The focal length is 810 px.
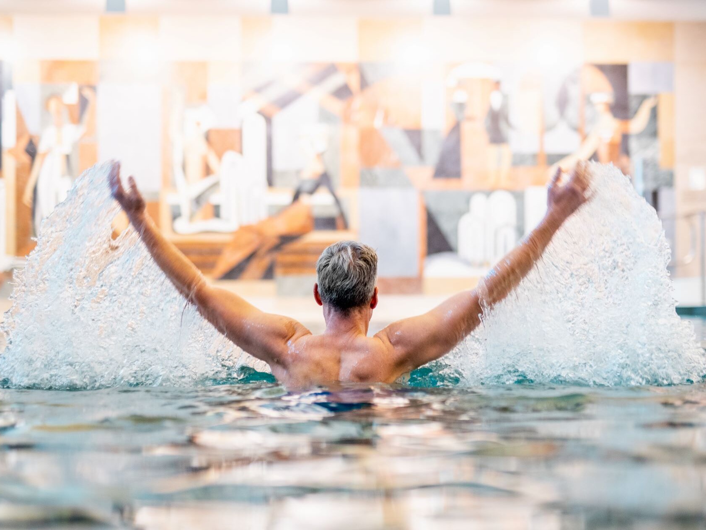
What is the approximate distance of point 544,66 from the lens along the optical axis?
12.5m

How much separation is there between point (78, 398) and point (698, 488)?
216 centimetres

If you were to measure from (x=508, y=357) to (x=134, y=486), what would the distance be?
1930 millimetres

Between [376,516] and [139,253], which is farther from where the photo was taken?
[139,253]

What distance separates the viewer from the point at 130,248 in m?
3.39

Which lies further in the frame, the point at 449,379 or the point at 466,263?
the point at 466,263

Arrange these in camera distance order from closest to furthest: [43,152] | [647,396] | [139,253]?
1. [647,396]
2. [139,253]
3. [43,152]

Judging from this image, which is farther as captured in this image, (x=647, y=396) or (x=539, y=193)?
(x=539, y=193)

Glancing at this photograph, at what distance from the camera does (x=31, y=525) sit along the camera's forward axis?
4.65 feet

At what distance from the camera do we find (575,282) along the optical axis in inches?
133

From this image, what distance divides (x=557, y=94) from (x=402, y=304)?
13.2ft

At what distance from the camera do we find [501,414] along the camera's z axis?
248cm

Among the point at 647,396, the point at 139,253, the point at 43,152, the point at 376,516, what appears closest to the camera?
the point at 376,516

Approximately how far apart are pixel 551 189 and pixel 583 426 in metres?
1.12

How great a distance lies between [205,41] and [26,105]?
9.33 ft

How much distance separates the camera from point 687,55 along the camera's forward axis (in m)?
12.5

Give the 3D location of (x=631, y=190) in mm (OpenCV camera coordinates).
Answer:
(1167, -313, 3363)

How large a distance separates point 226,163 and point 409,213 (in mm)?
2868

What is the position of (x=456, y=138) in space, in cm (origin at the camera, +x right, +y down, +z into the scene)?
(160, -195, 1249)

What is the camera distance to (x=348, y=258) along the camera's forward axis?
109 inches

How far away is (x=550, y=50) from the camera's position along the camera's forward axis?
12.5m

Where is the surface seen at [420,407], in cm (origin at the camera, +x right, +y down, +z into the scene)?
(21, 45, 257)

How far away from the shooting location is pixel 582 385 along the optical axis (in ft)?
10.2
